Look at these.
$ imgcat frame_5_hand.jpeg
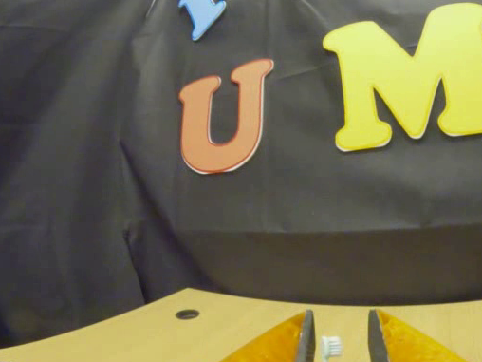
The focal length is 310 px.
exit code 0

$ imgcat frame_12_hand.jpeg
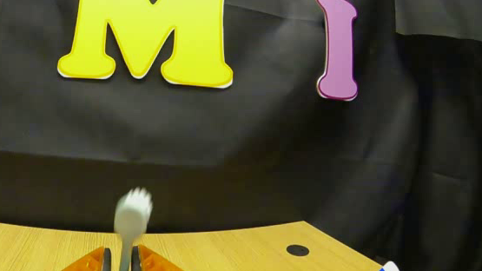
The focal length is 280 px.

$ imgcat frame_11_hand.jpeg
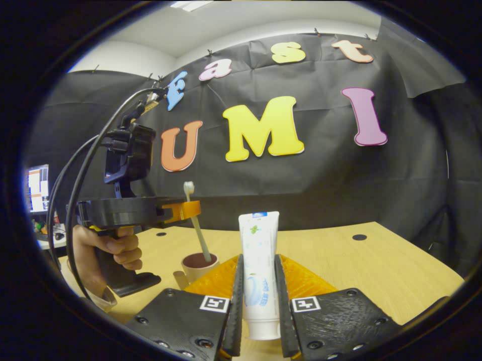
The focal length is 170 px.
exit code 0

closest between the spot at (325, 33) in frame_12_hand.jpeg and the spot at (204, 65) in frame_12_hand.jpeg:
the spot at (204, 65) in frame_12_hand.jpeg
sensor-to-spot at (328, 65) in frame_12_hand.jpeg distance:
62.3 cm
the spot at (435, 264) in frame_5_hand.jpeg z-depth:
44.9 cm
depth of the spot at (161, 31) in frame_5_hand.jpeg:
105.9 cm
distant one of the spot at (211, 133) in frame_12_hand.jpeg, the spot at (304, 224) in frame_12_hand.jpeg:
the spot at (304, 224) in frame_12_hand.jpeg
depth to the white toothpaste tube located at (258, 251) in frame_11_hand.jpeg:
12.7 cm
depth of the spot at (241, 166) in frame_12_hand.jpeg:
55.1 cm
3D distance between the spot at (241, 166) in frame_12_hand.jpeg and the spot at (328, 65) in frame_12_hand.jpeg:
33.6 cm
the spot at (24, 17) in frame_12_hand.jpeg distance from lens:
34.9 cm
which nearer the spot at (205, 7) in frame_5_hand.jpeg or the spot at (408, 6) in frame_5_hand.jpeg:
the spot at (408, 6) in frame_5_hand.jpeg
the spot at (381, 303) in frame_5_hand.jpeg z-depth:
51.6 cm
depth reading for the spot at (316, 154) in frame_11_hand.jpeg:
58.6 cm
